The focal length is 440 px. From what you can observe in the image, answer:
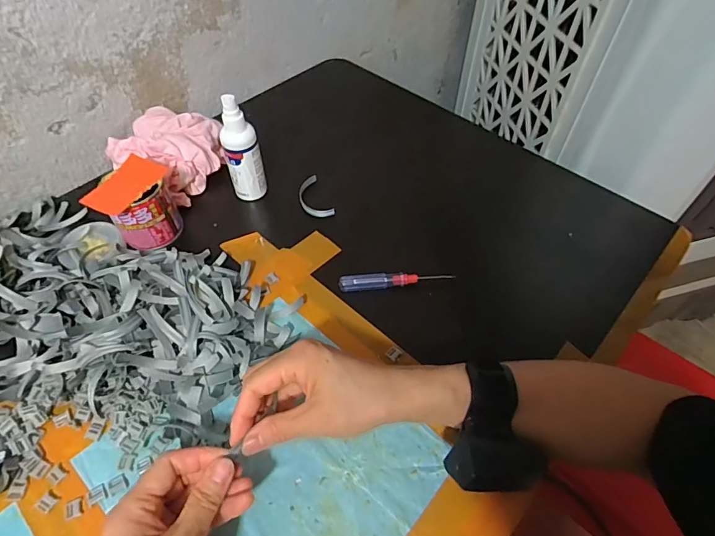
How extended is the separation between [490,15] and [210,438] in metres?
0.851

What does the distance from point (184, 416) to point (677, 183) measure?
71.7cm

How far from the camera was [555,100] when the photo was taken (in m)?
0.702

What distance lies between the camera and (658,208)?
701 mm

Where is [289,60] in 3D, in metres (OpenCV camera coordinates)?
(-0.110, -0.333, 0.699)

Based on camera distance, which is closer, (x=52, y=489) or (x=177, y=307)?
(x=52, y=489)

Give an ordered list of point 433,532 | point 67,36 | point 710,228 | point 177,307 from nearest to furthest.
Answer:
point 433,532 → point 177,307 → point 67,36 → point 710,228

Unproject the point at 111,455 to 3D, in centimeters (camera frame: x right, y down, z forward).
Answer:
(-20.2, 15.4, 35.8)

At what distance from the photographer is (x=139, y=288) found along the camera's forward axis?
0.423m

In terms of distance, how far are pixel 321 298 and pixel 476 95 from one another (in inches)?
27.16

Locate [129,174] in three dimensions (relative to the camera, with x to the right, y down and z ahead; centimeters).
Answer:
(-24.0, -9.8, 45.9)

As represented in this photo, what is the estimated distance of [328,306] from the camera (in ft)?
1.471

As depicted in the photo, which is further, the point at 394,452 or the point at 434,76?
the point at 434,76

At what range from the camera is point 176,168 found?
520mm

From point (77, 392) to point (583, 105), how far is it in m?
0.727

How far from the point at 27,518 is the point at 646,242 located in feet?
2.269

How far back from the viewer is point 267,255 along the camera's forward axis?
486 millimetres

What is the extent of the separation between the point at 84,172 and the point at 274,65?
0.320m

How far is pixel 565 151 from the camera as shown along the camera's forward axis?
27.93 inches

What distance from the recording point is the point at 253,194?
0.534m

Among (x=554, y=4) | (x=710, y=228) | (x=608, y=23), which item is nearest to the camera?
(x=608, y=23)

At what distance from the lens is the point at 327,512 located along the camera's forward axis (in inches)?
13.22

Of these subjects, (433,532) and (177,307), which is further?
(177,307)
